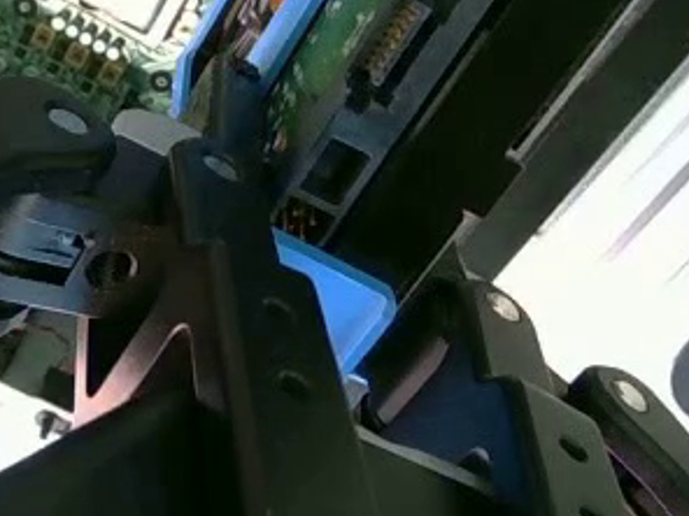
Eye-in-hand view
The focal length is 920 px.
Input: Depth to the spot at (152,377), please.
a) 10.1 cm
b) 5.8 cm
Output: a
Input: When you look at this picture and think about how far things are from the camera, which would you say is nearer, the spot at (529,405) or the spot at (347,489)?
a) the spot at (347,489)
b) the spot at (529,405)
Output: a
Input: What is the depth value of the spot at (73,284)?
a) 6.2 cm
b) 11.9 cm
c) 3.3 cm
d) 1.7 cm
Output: b
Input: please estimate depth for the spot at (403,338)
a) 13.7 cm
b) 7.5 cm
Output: a
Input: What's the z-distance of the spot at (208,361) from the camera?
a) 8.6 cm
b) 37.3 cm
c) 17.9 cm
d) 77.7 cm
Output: a
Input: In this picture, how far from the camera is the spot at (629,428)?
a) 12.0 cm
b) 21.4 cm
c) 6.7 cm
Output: a
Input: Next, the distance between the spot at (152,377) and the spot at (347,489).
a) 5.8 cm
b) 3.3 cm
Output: b
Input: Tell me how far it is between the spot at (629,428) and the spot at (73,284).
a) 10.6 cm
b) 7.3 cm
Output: b
